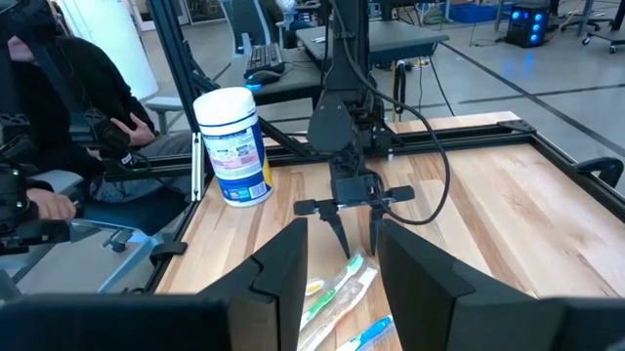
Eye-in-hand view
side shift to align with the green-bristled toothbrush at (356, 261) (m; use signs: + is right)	0.056
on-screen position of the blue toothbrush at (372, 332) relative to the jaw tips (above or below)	below
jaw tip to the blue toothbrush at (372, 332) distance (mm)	331
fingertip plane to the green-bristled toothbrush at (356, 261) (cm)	31.3
